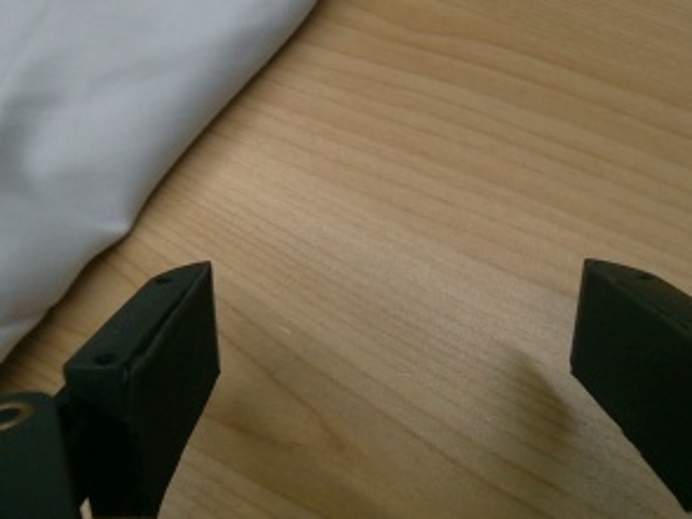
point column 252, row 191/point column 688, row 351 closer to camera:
Point column 688, row 351
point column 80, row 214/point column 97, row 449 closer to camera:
Point column 97, row 449
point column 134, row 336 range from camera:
7 centimeters
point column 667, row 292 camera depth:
8 centimeters
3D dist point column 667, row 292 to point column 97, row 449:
8 centimeters
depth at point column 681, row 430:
7 centimeters
